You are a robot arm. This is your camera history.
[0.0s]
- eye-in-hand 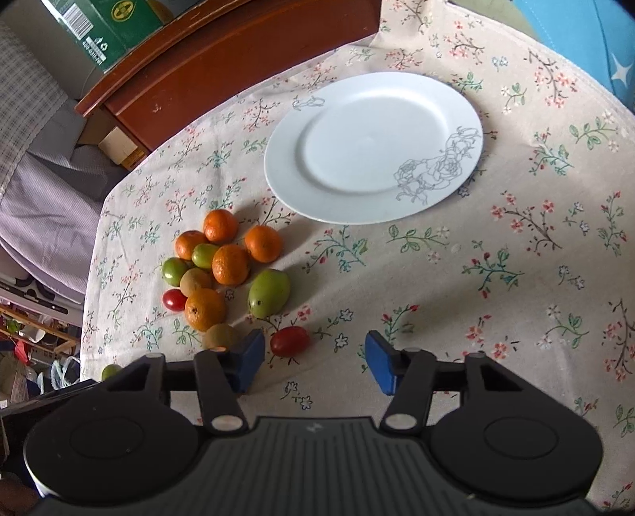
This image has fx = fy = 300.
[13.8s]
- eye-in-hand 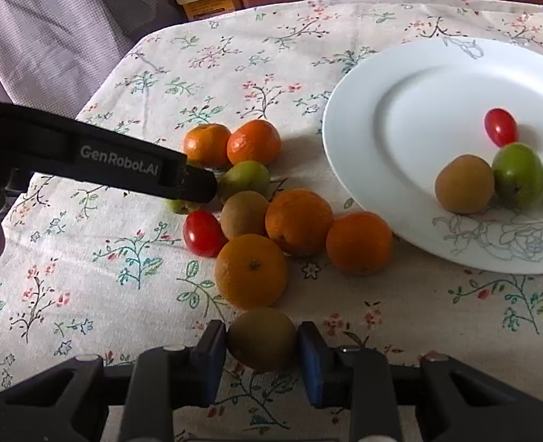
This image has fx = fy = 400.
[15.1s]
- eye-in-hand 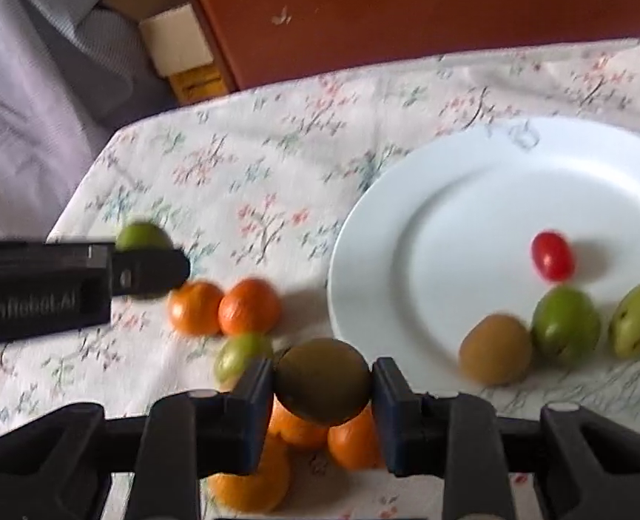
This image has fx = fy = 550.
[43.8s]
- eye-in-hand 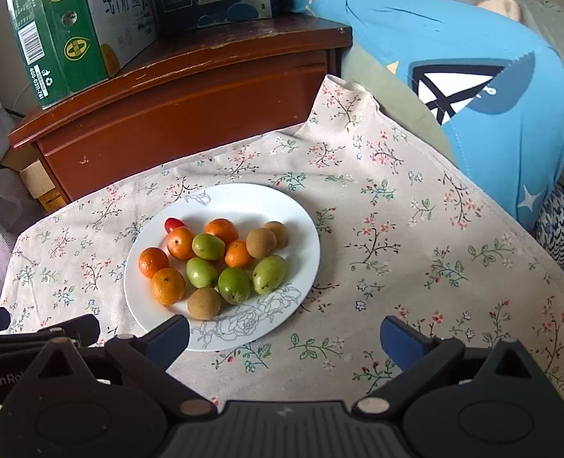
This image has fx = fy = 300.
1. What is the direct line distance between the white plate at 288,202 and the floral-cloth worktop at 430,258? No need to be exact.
About 16 centimeters, straight-line.
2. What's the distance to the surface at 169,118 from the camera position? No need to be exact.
About 37 centimeters from the camera.
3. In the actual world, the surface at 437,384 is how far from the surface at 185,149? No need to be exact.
The distance is about 42 centimeters.
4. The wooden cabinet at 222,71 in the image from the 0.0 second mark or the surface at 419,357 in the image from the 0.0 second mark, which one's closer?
The surface at 419,357 in the image from the 0.0 second mark is closer.
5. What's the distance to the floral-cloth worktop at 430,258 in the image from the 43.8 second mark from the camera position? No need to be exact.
It's 28 centimeters away.
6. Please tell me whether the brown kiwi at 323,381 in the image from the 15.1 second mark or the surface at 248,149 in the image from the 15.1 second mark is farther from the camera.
The surface at 248,149 in the image from the 15.1 second mark is further away.
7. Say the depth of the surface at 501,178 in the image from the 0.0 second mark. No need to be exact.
19 centimeters, roughly.
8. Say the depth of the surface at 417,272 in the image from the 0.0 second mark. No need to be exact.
19 centimeters or so.
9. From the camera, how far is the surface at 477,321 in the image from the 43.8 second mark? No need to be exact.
Approximately 22 centimeters.
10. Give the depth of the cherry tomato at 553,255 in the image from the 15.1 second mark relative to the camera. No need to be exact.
24 centimeters.
